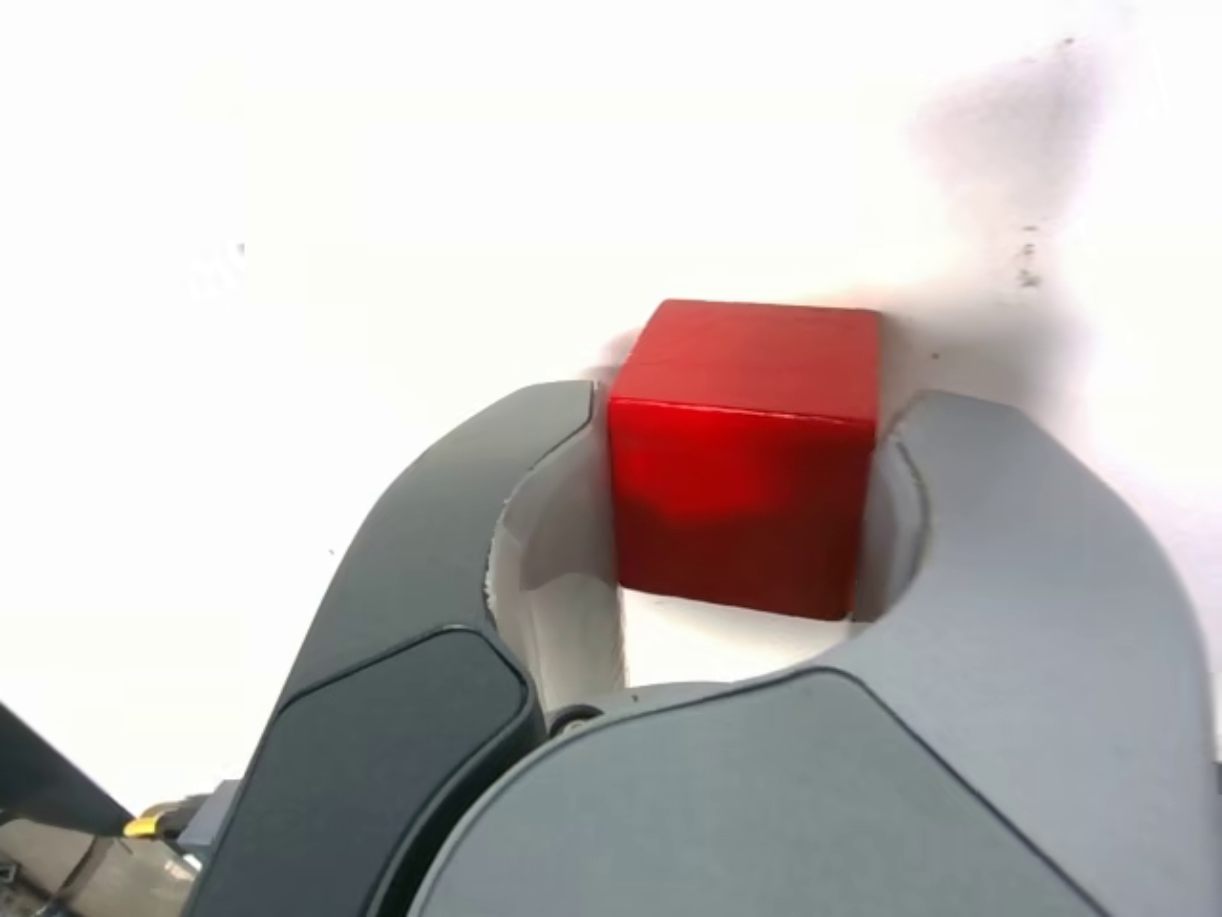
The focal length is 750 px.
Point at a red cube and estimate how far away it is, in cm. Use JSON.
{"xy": [747, 459], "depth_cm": 10.7}
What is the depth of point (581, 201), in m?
0.14
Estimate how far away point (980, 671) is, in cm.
6.1
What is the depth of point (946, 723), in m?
0.06
